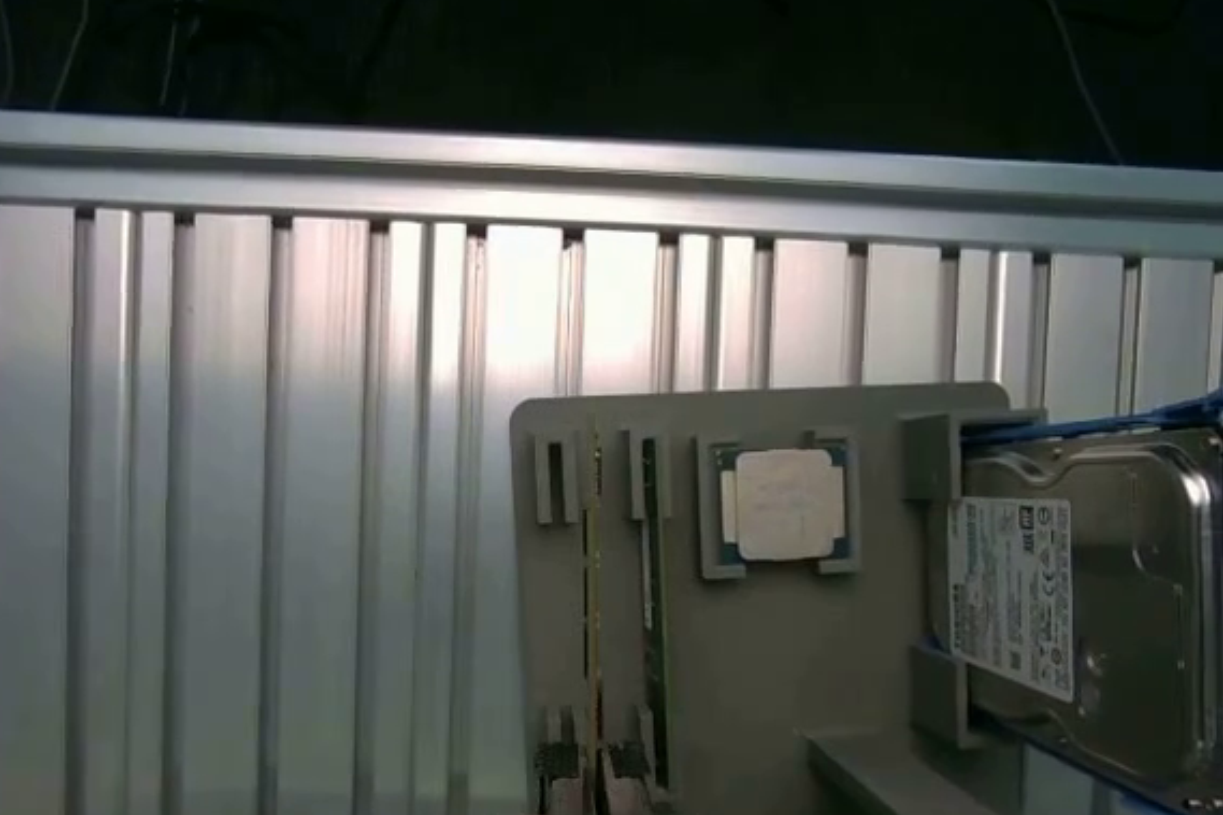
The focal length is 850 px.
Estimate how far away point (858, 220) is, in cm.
35.2
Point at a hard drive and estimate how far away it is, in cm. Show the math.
Location: (1095, 540)
Edges: (1088, 435), (1088, 770)
Span in pixels = 770 - 435 = 335 px
Physical span ~ 9.9 cm
Depth = focal length * physical span / span in pixels = 850 * 9.9 / 335 = 25.1 cm
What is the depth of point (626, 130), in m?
1.155
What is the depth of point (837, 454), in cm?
33.1
